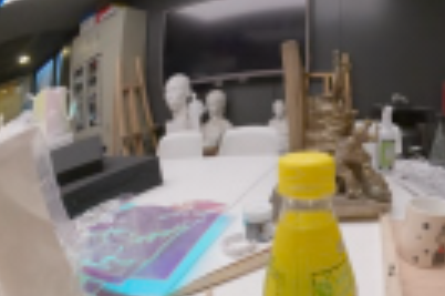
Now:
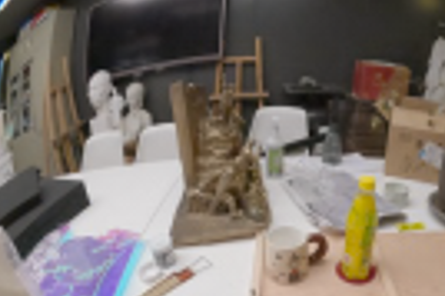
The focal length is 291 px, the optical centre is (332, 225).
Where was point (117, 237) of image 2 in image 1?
[196, 207]
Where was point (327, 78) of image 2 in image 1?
[414, 100]
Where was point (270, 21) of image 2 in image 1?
[356, 39]
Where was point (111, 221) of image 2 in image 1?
[188, 195]
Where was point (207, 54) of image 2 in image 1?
hidden
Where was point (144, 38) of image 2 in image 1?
[225, 46]
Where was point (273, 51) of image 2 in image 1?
[361, 69]
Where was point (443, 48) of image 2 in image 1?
out of view
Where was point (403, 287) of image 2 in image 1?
out of view
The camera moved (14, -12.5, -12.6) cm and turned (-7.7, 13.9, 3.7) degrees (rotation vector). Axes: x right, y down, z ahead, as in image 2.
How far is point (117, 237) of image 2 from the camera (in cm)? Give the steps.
Same point in image 1: (196, 207)
Lens distortion: too large to triangulate
Depth ≈ 62.5 cm
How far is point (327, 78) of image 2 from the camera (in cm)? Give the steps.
Same point in image 1: (414, 100)
Lens distortion: too large to triangulate
Depth ≈ 241.7 cm
